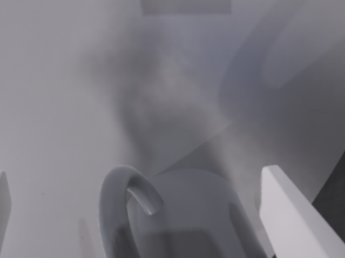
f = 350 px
In camera coordinates, the mug located at x=185, y=248 has a depth of 130 millimetres.
The camera is separated from the surface at x=71, y=123 by 173 millimetres.
The distance separating the surface at x=32, y=168 and the mug located at x=185, y=248 is roughly 97 millimetres.
Seen from the camera, the surface at x=183, y=54 lies at a depth of 167 millimetres.
Going straight from the surface at x=276, y=117 to the surface at x=183, y=54 covers 61 millimetres.
The range from the camera to the surface at x=285, y=51 is 172 millimetres.
